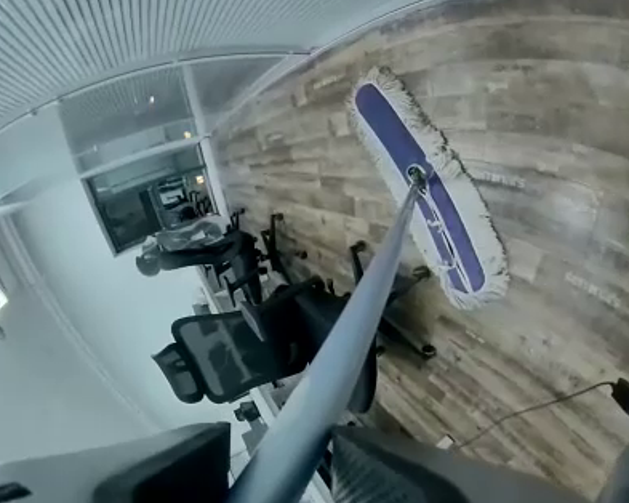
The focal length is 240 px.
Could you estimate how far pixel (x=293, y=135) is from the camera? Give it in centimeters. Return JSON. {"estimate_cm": 166.7}
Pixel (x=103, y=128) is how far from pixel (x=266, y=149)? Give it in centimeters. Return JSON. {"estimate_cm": 127.0}
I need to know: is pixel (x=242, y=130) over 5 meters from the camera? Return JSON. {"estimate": false}
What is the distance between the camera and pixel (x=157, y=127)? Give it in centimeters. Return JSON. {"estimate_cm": 198.5}
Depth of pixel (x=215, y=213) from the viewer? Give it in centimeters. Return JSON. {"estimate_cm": 425.9}
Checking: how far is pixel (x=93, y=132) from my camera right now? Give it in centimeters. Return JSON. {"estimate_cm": 124.0}
